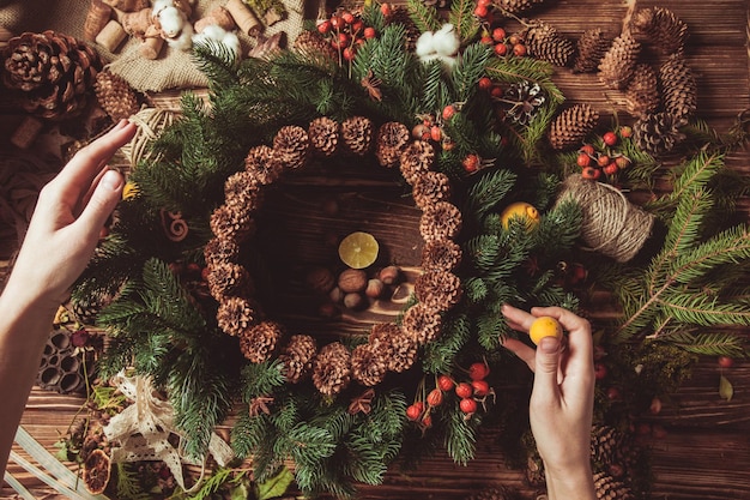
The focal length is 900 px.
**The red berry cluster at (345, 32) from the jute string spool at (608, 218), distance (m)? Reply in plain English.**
I'd say 0.358 meters.

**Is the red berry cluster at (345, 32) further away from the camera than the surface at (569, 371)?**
yes

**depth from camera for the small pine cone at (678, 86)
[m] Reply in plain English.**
1.023 meters, roughly.

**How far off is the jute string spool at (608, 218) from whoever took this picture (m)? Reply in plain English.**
It's 0.967 meters away.

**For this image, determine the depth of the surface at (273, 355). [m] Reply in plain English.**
I'd estimate 0.900 meters.

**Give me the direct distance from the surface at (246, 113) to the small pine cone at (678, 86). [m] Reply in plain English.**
Approximately 0.489 meters.

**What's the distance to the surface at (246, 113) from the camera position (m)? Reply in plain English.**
Roughly 0.923 meters from the viewpoint.

